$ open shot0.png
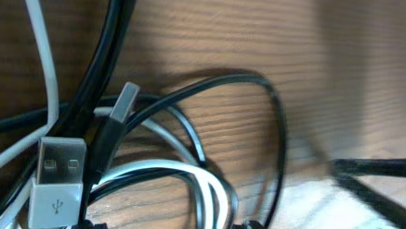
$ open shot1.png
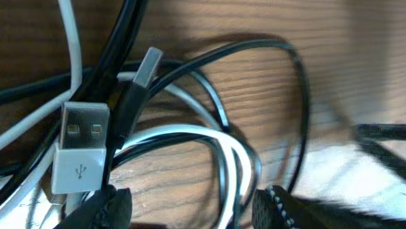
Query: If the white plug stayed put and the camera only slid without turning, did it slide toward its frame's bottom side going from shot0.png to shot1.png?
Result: yes
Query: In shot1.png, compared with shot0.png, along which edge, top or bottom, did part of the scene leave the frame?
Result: top
